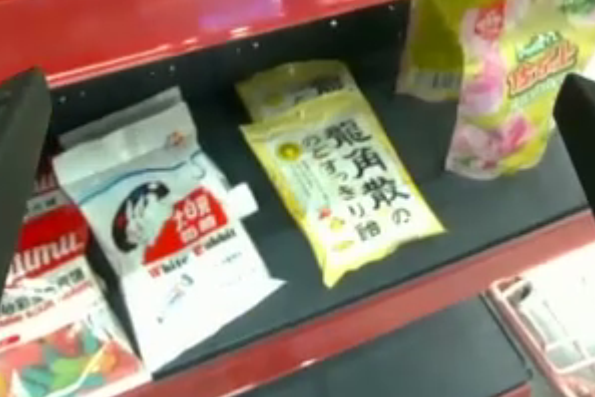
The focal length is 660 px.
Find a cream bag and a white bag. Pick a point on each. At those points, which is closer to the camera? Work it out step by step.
Cream bag: pixel (343, 185), depth ≈ 63.6 cm
White bag: pixel (169, 243), depth ≈ 57.9 cm
Comparison: 57.9 < 63.6
Closer to the camera: white bag
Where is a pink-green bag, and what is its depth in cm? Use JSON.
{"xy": [511, 81], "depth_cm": 59.9}
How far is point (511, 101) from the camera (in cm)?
61.2
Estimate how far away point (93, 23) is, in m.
0.238
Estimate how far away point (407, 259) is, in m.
0.614
